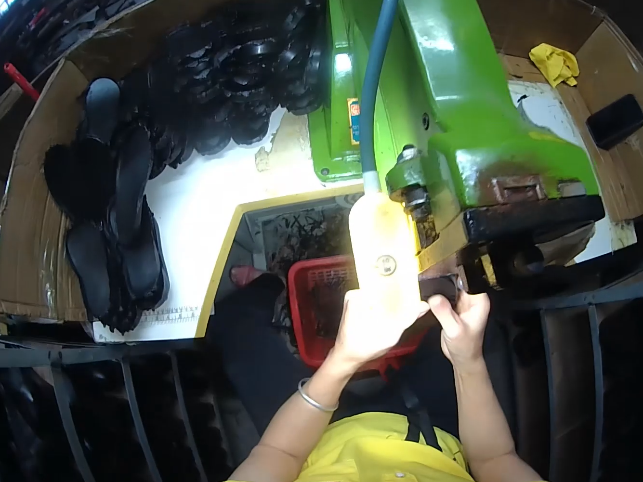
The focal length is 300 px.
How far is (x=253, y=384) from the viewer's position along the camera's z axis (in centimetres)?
111.9

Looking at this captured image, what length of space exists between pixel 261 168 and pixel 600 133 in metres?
0.807

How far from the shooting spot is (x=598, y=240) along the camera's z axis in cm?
41.1

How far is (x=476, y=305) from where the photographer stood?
297mm

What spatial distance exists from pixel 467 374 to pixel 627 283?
2.404 ft

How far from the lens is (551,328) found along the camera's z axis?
0.696m

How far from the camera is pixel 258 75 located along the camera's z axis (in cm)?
36.5

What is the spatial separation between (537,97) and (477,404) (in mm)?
686

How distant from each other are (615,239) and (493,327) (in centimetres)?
82.9

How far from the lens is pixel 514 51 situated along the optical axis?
0.531 meters

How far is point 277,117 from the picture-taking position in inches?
20.21

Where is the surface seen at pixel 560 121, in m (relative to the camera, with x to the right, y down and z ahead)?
(0.559, -0.298, 0.494)

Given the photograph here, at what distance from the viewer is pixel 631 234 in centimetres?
40.6

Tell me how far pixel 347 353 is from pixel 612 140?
0.811m

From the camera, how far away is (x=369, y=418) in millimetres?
411

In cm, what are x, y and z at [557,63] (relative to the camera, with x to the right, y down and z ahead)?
(59.8, -48.5, 48.5)

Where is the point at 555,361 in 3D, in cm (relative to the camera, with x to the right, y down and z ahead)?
(73.5, 39.3, 66.7)
